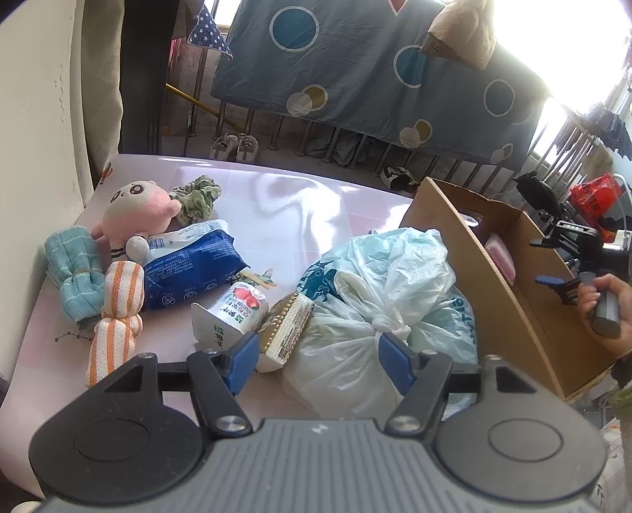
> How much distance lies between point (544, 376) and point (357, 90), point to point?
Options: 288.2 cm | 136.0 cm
136.0 cm
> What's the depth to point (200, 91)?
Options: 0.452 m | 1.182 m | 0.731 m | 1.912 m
1.182 m
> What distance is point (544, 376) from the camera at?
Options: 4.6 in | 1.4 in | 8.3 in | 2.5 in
8.3 in
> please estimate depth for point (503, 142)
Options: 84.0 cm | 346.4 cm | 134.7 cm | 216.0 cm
134.7 cm
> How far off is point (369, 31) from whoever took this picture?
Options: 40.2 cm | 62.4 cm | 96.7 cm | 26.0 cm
96.7 cm
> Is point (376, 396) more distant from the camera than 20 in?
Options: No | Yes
No
